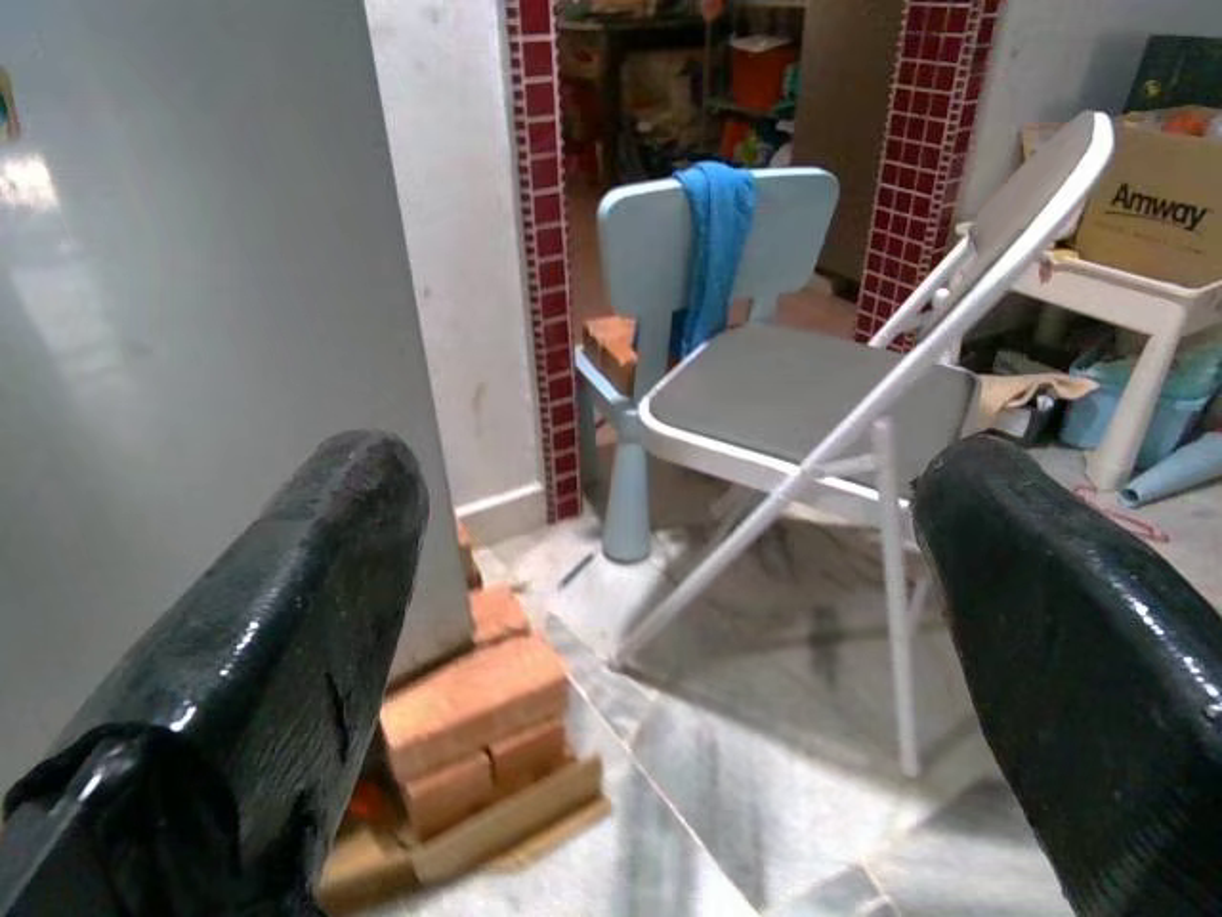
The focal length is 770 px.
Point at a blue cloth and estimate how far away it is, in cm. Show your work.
Position in the image: (718, 190)
Edges: (715, 163), (715, 333)
Size in pixels = 333 - 163 = 170 px
Physical size ≈ 23.9 cm
Depth = focal length * physical size / size in pixels = 770 * 23.9 / 170 = 108.3 cm
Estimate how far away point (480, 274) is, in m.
1.168
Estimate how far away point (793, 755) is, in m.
1.011
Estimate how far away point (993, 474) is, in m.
0.087
